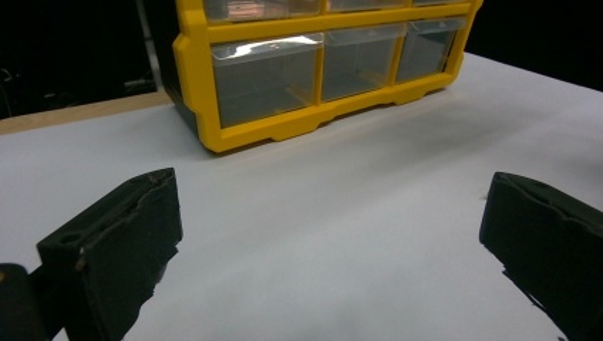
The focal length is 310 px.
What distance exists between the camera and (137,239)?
0.070 metres

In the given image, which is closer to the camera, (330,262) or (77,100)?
(330,262)

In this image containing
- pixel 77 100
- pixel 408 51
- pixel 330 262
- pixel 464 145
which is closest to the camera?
pixel 330 262

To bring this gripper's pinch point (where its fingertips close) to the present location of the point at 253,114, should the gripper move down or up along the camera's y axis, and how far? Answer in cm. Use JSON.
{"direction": "up", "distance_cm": 6.6}

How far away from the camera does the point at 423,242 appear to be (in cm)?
23.4

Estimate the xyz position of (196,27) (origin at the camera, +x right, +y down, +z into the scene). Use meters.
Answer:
(-0.080, -0.110, 0.236)

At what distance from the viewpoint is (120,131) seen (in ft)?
1.136

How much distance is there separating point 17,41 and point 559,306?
1.696m

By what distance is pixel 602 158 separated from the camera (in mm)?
338

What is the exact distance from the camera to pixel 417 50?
16.11 inches

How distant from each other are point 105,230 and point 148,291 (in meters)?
0.022

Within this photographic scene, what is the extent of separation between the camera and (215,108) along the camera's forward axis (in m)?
0.280

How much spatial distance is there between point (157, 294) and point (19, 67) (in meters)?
1.540

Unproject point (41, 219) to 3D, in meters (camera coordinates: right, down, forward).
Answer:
(-0.202, 0.038, 0.237)

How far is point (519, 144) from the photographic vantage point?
0.356 metres

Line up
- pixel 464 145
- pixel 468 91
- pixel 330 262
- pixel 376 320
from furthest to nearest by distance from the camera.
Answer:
1. pixel 468 91
2. pixel 464 145
3. pixel 330 262
4. pixel 376 320

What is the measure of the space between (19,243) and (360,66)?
0.357m

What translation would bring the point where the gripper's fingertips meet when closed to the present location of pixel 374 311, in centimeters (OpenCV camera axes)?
(3.5, 7.9, 7.6)

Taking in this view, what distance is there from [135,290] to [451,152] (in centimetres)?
33.8

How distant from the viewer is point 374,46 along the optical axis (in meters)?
0.363

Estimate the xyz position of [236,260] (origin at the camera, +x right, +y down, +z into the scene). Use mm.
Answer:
(-45, 63, 215)

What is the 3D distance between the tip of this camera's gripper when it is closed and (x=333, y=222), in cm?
14.0

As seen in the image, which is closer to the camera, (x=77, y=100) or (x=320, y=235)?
(x=320, y=235)

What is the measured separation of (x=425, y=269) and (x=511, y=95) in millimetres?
397

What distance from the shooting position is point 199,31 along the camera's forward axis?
23.8 cm

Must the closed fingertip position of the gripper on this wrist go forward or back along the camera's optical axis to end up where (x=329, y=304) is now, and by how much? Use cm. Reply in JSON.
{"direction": "forward", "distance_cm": 7.8}

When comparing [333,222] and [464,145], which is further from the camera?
[464,145]
